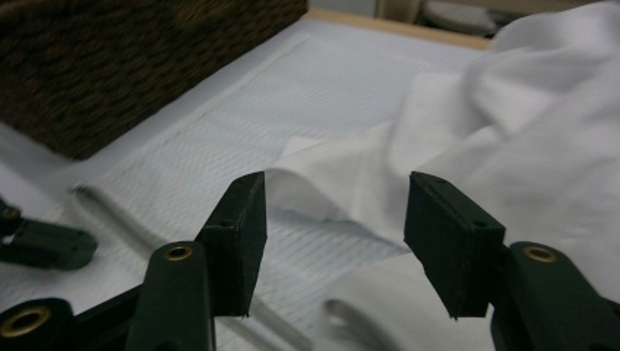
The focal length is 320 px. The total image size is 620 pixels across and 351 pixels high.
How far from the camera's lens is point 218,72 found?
0.36 meters

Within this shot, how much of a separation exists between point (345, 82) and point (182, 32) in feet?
0.56

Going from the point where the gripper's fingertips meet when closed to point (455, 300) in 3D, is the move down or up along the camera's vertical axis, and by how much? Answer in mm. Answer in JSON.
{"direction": "down", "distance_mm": 23}

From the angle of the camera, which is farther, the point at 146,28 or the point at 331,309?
the point at 146,28

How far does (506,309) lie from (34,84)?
30.0 centimetres

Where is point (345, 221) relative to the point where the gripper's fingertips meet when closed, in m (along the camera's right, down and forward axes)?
(0.016, 0.025, 0.104)

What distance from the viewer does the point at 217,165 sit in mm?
259

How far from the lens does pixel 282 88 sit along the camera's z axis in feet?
1.09

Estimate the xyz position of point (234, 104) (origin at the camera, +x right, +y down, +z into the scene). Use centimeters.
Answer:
(-7.5, -7.0, 31.7)

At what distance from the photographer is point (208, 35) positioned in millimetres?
335

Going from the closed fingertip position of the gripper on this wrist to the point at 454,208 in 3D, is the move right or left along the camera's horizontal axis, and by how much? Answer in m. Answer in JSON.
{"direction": "right", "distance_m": 0.027}

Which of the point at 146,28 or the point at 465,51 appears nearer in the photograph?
the point at 146,28

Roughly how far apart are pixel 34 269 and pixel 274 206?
15.7 centimetres

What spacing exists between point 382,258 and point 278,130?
14.6 centimetres

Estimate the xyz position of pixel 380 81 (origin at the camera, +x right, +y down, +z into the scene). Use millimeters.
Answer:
(75, -99, 334)

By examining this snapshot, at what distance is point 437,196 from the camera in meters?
0.09

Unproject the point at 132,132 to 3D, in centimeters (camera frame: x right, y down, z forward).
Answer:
(-16.6, -4.0, 29.7)

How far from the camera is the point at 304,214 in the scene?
0.22 metres

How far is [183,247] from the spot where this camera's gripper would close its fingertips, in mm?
57

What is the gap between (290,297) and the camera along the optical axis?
18.3 cm

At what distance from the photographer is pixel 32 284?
0.638 feet

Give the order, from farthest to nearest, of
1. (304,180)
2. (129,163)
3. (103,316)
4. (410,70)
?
(410,70) → (129,163) → (304,180) → (103,316)

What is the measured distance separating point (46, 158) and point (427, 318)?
325 millimetres

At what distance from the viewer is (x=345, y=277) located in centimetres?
18.6

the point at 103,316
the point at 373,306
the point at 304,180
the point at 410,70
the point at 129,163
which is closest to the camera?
the point at 103,316
